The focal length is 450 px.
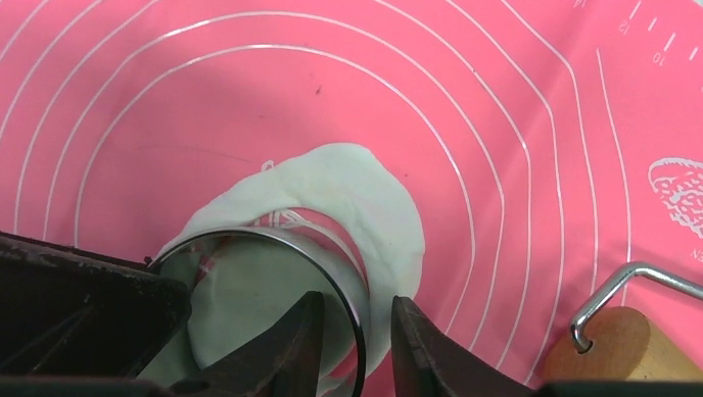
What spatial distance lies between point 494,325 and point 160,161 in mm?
136

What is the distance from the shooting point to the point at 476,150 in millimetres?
156

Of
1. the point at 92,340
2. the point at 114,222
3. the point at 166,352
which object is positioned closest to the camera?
the point at 92,340

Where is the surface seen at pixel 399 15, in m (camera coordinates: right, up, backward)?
(0.016, 0.062, -0.153)

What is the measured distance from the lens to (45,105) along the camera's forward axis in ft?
0.532

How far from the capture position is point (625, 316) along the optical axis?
12.7 centimetres

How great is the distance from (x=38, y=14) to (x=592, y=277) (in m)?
0.218

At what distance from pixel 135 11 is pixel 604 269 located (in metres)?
0.190

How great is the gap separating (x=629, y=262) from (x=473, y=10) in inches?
4.15

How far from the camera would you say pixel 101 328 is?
10.2cm

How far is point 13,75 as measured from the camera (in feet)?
0.530

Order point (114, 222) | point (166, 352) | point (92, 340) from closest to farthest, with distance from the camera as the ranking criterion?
point (92, 340), point (166, 352), point (114, 222)

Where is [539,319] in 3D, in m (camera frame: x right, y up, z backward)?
(0.070, -0.045, -0.161)

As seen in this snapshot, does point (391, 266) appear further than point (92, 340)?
Yes

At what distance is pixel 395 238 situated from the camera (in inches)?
6.18

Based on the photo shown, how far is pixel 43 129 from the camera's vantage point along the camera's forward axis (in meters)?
0.163

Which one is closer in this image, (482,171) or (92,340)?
(92,340)

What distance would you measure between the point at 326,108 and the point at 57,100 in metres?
0.096

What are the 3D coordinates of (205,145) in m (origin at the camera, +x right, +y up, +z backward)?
(-0.052, 0.019, -0.161)

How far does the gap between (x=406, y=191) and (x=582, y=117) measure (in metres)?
0.067

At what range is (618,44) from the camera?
0.150 metres

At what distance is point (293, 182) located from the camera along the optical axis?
0.158 m

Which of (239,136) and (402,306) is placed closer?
(402,306)
